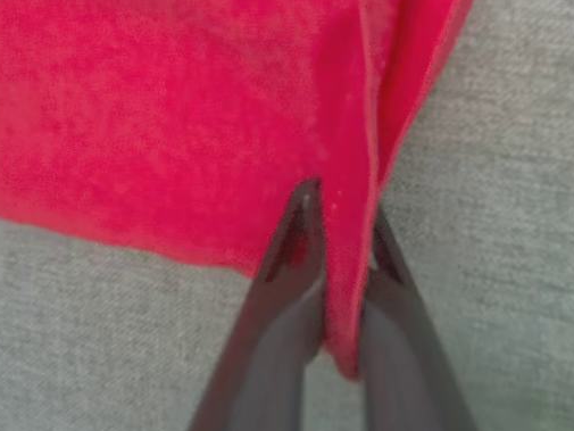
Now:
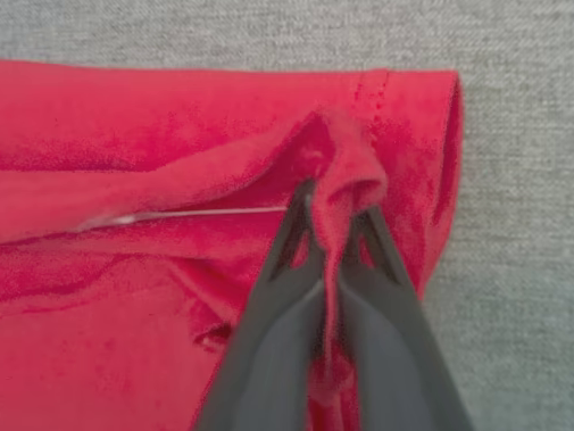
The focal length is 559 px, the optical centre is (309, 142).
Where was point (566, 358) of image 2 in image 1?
out of view
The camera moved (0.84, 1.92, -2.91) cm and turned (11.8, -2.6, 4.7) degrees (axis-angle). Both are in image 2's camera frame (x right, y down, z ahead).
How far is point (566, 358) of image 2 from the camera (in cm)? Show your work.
Match in image 1: out of view, so can't triangulate
Depth by eye ≈ 10.6 cm
